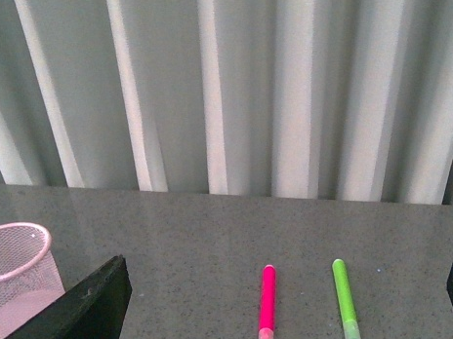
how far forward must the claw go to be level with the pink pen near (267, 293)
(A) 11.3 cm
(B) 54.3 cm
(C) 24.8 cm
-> C
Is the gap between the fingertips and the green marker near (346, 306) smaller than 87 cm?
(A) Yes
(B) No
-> A
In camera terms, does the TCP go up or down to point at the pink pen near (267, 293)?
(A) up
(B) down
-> B
